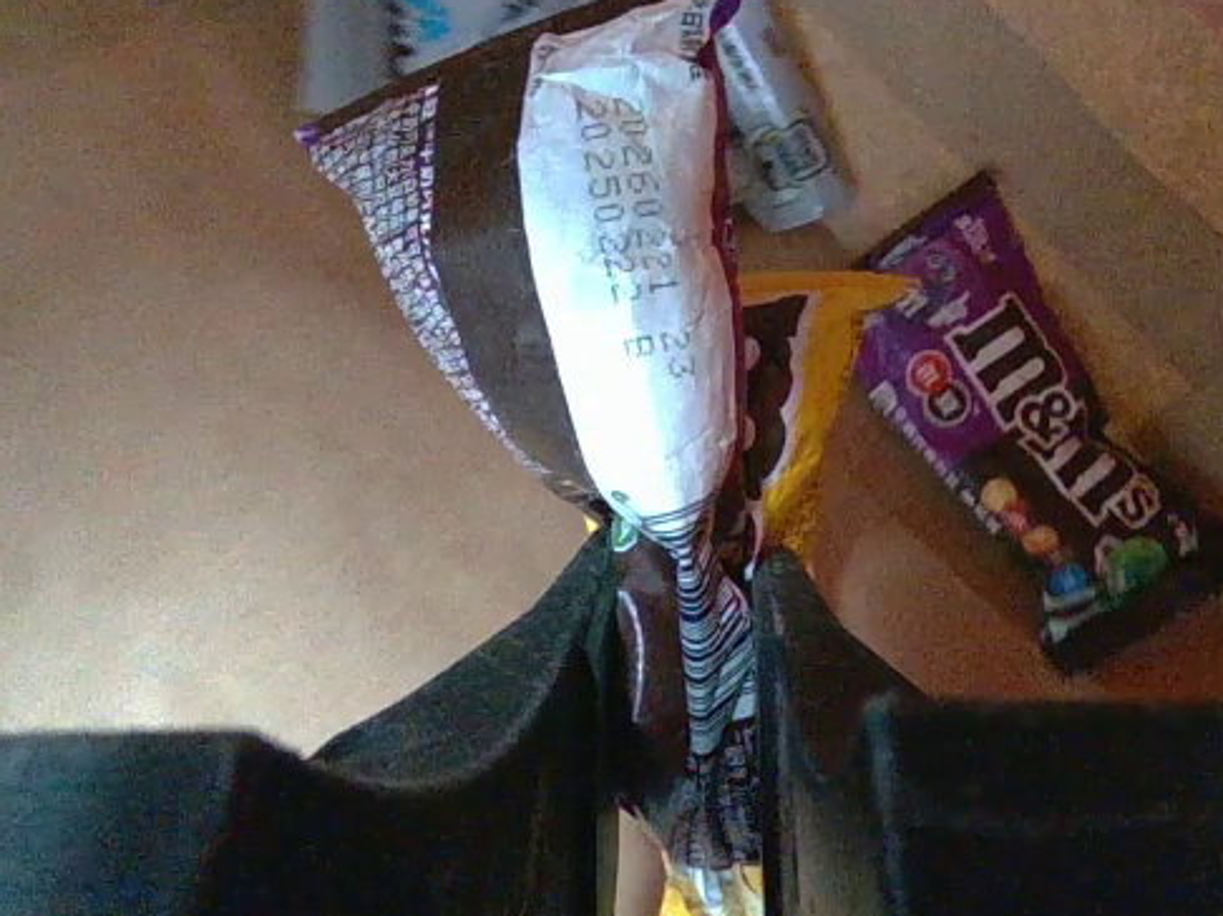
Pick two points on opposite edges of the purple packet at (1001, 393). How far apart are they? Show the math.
Real size ~ 12.2 cm
Opposite edges: (891, 235), (1162, 622)
Size in the image = sqrt((1162 - 891)**2 + (622 - 235)**2) = 472 px
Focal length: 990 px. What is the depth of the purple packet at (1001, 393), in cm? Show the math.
Depth = focal length * real size / size in the image = 990 * 12.2 / 472 = 25.6 cm
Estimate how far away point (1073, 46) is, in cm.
22.6
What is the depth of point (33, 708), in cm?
17.5
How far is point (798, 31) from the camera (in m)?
0.254
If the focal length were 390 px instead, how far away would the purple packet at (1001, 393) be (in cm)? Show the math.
Depth = focal length * real size / size in the image = 390 * 12.2 / 472 = 10.1 cm
